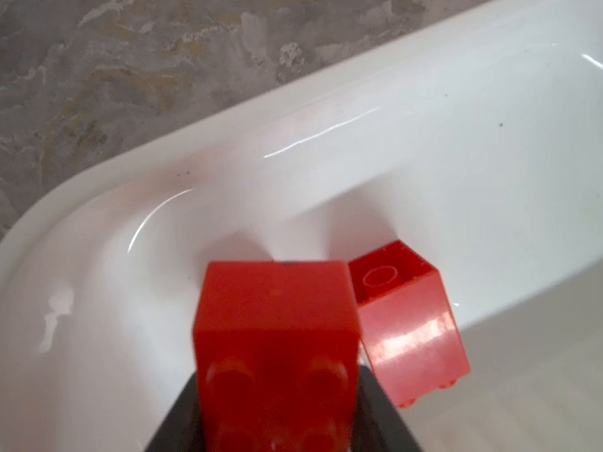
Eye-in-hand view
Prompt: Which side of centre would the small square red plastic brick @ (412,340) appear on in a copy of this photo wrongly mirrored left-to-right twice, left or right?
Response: Right

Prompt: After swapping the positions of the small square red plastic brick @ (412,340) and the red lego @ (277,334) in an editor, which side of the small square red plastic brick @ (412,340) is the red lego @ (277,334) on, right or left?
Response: Right

